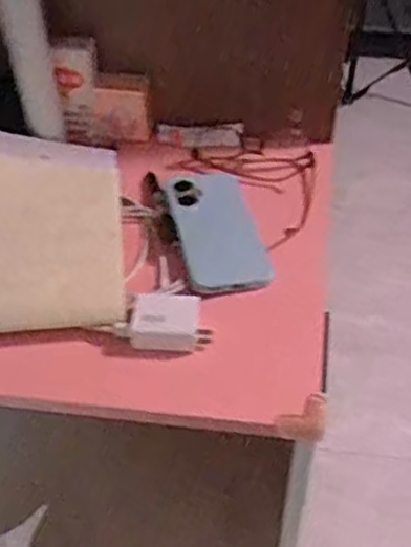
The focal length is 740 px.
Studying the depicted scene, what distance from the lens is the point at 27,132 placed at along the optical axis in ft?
2.749

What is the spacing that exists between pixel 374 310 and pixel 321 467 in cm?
44.5

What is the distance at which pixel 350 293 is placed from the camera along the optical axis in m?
1.709

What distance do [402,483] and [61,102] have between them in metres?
1.006

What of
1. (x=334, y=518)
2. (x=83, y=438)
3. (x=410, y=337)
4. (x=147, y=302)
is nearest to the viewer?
(x=147, y=302)

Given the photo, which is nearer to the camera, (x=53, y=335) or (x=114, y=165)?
(x=53, y=335)

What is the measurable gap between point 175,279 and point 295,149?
0.222m

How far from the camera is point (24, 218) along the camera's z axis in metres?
0.726

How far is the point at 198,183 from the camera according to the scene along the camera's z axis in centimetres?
79.7

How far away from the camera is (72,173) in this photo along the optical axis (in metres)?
0.792

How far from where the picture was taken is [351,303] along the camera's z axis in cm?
169.7

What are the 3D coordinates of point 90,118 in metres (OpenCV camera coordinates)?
(-0.128, -0.171, 0.832)

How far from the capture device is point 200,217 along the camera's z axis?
29.83 inches

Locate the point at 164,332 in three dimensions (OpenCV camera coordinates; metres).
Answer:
(-0.036, 0.052, 0.647)

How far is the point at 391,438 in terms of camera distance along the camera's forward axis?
1.537 metres

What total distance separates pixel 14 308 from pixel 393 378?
117.3 centimetres

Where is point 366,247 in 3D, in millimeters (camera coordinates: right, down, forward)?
(391, -62, 1817)

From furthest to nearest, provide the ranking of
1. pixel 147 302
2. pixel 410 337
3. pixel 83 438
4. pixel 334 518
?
pixel 410 337 → pixel 334 518 → pixel 83 438 → pixel 147 302

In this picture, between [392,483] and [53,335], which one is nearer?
[53,335]

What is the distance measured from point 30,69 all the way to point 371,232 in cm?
123.4

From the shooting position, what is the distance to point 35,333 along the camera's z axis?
0.672 metres

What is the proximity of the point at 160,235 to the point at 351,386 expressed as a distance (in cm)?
101.1

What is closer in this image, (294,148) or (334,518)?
(294,148)
